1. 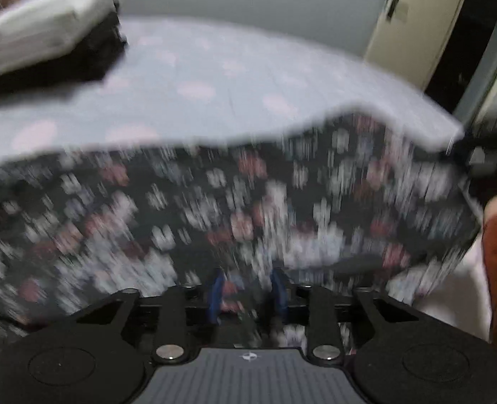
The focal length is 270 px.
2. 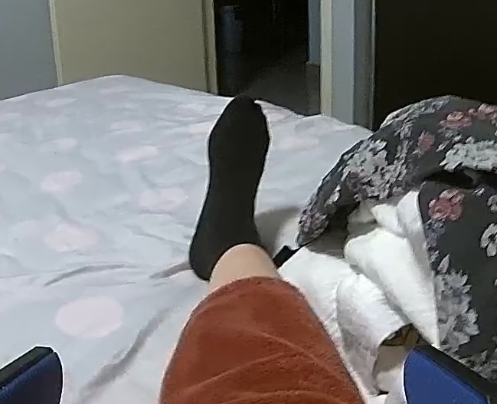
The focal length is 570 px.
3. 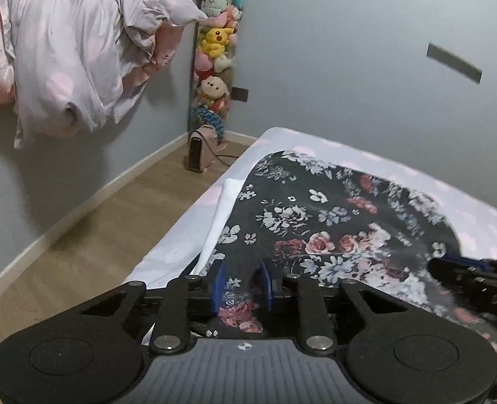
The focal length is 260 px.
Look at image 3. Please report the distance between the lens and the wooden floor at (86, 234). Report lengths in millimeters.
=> 969
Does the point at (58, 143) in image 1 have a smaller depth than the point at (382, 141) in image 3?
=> Yes.
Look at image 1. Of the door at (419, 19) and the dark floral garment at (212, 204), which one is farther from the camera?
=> door
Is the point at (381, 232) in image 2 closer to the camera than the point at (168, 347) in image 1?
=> No.
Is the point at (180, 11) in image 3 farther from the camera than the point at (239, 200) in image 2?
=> Yes.
